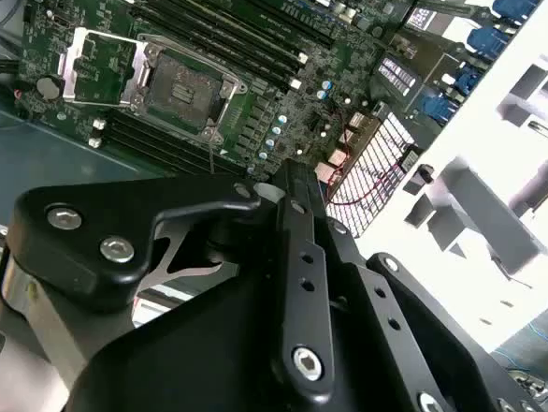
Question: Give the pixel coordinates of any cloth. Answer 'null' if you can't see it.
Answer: null

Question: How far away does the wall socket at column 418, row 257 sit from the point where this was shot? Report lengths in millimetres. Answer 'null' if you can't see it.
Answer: null

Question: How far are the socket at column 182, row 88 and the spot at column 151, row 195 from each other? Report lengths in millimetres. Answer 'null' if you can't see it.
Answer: 269 mm.

